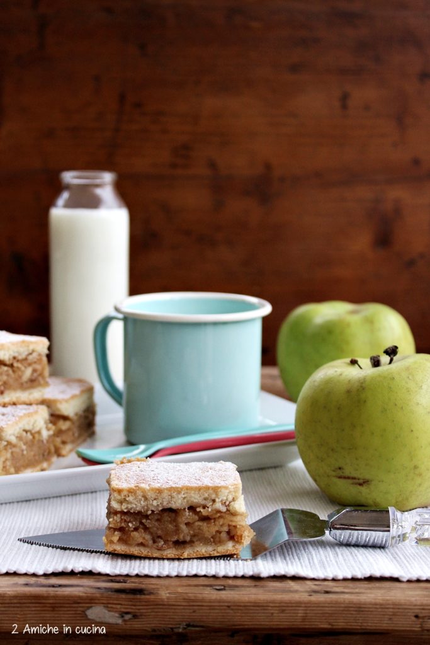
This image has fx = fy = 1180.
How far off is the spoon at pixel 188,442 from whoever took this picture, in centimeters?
61.6
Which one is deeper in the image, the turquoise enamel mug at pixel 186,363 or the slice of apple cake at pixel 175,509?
turquoise enamel mug
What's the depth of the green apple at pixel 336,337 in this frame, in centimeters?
73.4
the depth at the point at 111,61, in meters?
0.899
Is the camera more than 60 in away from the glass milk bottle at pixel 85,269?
no
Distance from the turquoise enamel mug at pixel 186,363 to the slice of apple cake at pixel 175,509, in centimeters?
13.0
